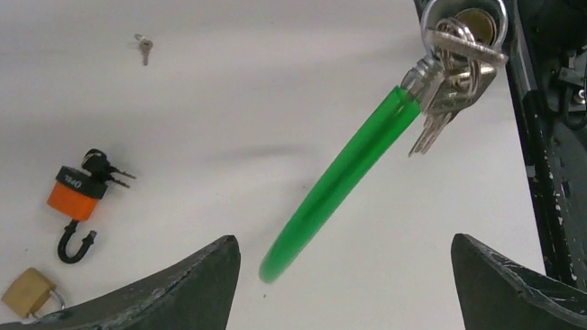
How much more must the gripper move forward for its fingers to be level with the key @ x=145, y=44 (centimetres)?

34.9

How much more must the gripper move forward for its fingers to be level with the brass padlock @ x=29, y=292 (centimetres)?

7.9

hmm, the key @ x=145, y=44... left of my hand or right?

left

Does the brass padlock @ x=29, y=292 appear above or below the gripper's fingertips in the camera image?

below

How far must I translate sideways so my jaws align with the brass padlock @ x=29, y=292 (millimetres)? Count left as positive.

+300

